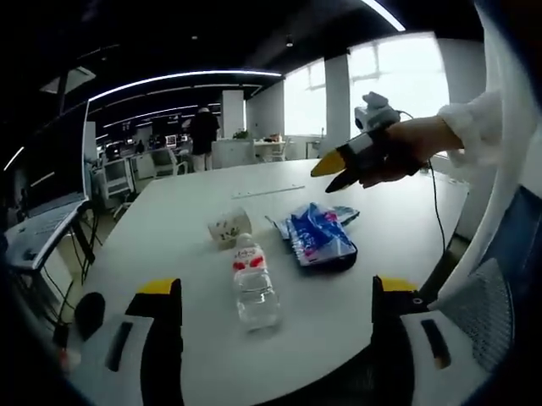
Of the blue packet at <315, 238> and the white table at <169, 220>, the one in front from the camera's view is the blue packet.
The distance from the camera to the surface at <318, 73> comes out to 3.057 meters.
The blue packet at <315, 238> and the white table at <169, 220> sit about 0.424 meters from each other.
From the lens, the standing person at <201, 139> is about 2.509 meters away.
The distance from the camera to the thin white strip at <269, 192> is 0.676 meters.
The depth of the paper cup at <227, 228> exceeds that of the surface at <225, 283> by 0.088 meters.
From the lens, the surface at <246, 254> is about 0.253 meters away.
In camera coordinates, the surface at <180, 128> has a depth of 2.973 meters.
